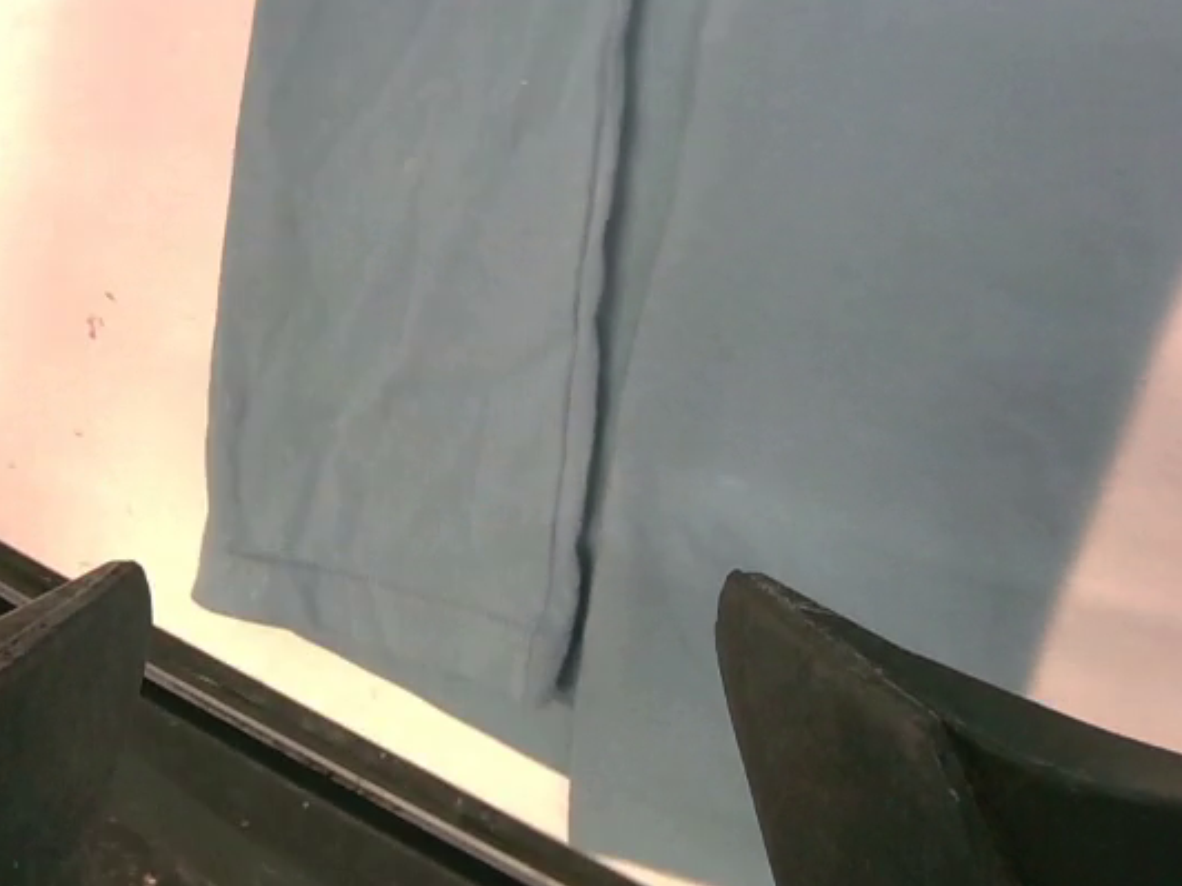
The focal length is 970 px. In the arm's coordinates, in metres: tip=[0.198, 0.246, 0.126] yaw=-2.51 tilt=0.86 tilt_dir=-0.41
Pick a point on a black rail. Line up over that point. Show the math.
Black rail: pixel (252, 758)
Spot straight below the gripper: (680, 471)
Offset right in the image ≈ -0.157 m
Offset up in the image ≈ -0.121 m
Image right, in the arm's axes = (cos(yaw), sin(yaw)) = (cos(-2.51), sin(-2.51)) = (-0.807, -0.590)
Image up, in the arm's axes = (-sin(yaw), cos(yaw)) = (0.590, -0.807)
Move = offset right × image right + offset up × image up = -0.157 × (-0.807, -0.590) + (-0.121) × (0.590, -0.807) = (0.055, 0.190) m
Goal = tip + move = (0.198, 0.246) + (0.055, 0.190) = (0.253, 0.436) m
Length of the move = √(0.055² + 0.190²) = 0.198 m
Lined up already (within 0.02 m)? 0.198 ≥ 0.02, so no
